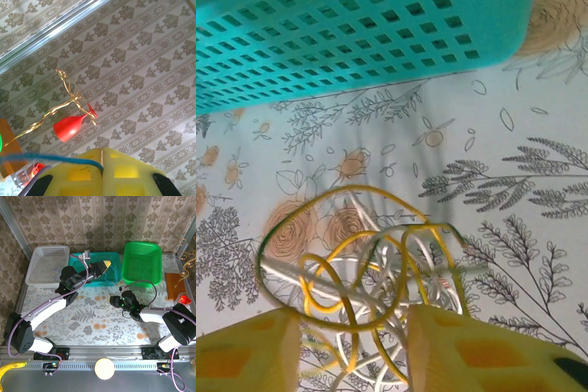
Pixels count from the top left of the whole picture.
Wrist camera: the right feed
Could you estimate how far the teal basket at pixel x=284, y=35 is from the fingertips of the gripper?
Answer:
Estimated at 12.9 cm.
